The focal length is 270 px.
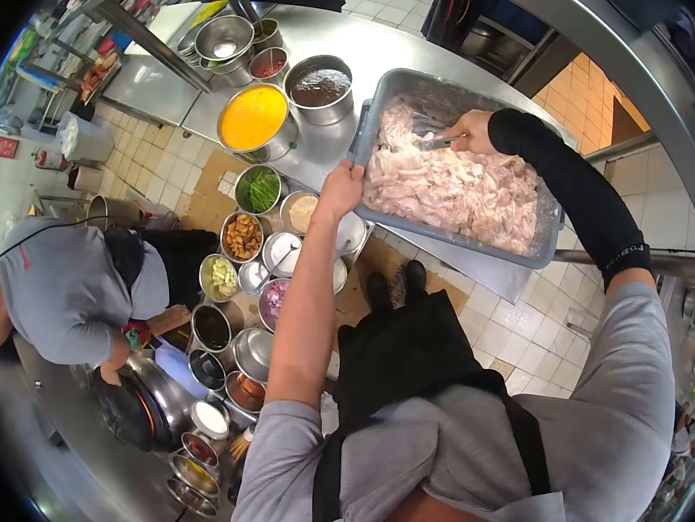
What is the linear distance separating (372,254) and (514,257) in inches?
40.65

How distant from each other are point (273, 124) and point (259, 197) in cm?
24.9

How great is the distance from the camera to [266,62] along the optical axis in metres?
0.606

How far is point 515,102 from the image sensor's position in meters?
0.572

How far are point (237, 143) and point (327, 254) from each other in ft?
1.244

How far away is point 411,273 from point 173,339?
1.226 meters

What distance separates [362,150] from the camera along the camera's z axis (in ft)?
1.710

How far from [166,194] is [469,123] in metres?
1.943

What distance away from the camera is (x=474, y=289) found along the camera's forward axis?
4.621ft

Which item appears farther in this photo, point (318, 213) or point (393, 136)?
point (393, 136)

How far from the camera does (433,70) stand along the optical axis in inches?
23.77

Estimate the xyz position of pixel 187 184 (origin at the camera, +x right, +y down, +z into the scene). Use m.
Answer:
(-1.110, -0.524, 1.556)

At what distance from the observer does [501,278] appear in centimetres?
63.4

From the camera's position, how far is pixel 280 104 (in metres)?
0.548

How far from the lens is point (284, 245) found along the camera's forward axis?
0.731m

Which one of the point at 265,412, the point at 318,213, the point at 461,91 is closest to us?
the point at 265,412

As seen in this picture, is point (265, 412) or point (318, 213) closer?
point (265, 412)

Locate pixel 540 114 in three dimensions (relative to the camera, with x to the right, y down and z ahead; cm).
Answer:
(57.5, -44.6, 55.8)

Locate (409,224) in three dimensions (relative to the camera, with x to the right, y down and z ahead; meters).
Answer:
(0.119, -0.071, 0.501)

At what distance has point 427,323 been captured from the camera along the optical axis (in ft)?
2.303

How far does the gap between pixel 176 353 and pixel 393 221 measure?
954 mm

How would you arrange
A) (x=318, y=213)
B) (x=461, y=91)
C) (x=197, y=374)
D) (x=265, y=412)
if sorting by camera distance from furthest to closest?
(x=197, y=374) > (x=461, y=91) > (x=318, y=213) > (x=265, y=412)
